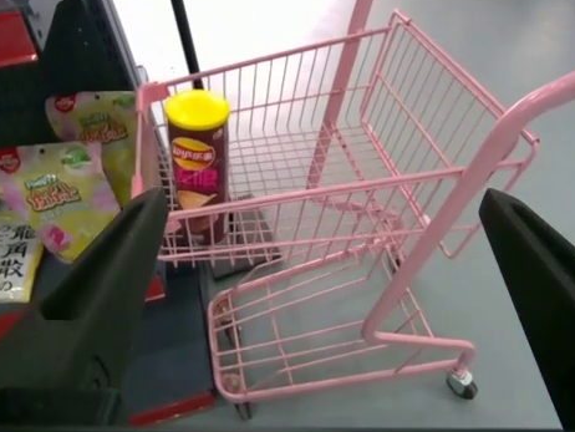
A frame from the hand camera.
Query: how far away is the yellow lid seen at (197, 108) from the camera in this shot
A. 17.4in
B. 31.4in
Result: A. 17.4in
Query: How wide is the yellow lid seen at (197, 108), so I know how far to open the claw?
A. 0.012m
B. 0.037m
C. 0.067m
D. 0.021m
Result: C. 0.067m
